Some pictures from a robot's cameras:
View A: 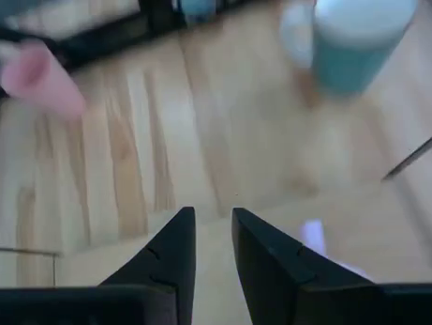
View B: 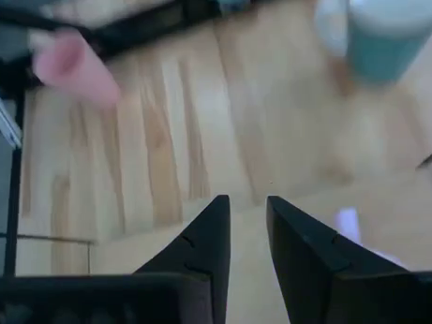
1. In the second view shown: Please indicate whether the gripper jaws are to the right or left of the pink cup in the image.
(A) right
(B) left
A
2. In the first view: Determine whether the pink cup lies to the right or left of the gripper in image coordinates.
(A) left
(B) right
A
